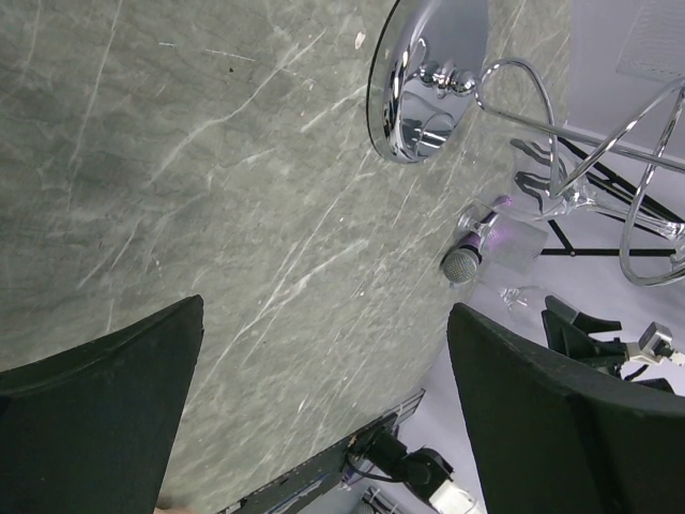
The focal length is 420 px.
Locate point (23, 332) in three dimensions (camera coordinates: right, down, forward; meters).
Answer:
(-0.137, 0.031, 0.179)

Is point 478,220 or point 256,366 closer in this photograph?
point 256,366

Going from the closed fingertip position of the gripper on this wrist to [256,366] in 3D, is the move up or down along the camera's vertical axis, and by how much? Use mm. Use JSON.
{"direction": "down", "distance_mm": 71}

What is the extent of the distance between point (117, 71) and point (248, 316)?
186 mm

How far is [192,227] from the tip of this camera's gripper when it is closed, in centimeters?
11.3

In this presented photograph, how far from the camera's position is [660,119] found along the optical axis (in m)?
0.786

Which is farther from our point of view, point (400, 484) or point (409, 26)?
point (400, 484)

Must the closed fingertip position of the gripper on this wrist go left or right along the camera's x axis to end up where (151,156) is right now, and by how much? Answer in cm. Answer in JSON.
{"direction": "left", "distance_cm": 8.0}

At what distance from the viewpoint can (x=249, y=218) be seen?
0.851ft

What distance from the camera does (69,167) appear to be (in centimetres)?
16.3

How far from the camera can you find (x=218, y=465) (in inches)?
14.77

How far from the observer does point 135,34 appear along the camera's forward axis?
0.525 feet

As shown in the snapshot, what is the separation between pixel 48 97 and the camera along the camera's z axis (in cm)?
14.7

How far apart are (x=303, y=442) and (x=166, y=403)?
0.445 metres

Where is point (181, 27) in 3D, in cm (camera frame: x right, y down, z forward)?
(-6.6, -9.7, 17.3)

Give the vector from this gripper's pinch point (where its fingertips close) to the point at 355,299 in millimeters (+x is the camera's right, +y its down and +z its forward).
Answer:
(22, 24, 295)

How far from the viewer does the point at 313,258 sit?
1.116 ft

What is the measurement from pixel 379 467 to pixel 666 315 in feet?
2.101

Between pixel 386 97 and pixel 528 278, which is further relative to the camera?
pixel 528 278

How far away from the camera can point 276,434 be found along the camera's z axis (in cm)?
44.6

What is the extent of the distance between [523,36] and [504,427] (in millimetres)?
513

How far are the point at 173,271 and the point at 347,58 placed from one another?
16.7 centimetres

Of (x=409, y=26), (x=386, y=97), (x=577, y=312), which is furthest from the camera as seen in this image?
(x=577, y=312)

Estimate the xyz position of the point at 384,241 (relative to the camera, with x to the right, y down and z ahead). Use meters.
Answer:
(0.045, -0.019, 0.437)

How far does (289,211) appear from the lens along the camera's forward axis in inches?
11.31

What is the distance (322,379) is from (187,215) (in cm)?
30.9

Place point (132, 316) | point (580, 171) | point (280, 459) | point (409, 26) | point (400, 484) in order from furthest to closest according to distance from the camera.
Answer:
1. point (400, 484)
2. point (280, 459)
3. point (409, 26)
4. point (580, 171)
5. point (132, 316)
